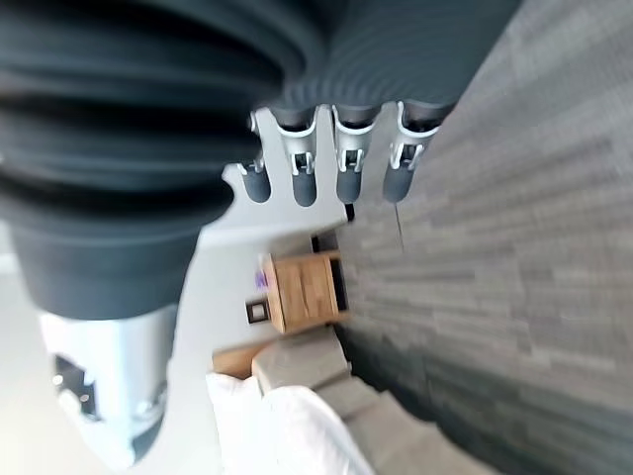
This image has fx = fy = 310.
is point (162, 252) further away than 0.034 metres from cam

Yes

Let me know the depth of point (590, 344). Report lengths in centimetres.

The camera is 68.1 centimetres from point (590, 344).

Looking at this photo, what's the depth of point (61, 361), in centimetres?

Estimated at 10.2 centimetres.

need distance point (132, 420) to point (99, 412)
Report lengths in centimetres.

It comes to 2.2 centimetres.

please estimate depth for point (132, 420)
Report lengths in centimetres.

Somewhere near 12.9 centimetres.

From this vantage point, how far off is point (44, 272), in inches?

The camera is 3.0 inches from point (44, 272).

